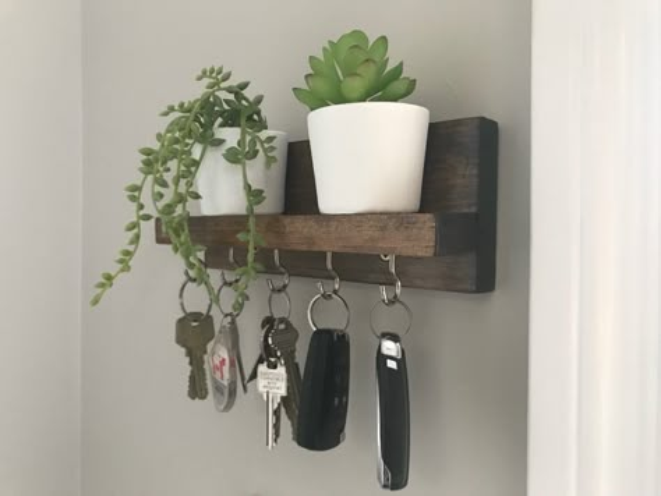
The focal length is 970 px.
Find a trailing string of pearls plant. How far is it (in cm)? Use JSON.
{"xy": [183, 170], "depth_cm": 67.3}
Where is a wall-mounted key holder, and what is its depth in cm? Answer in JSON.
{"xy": [410, 237], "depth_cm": 55.7}
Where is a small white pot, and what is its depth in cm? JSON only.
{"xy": [368, 156], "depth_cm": 57.8}
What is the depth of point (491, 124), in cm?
59.9
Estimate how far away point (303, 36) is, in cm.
73.1
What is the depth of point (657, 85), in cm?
53.1
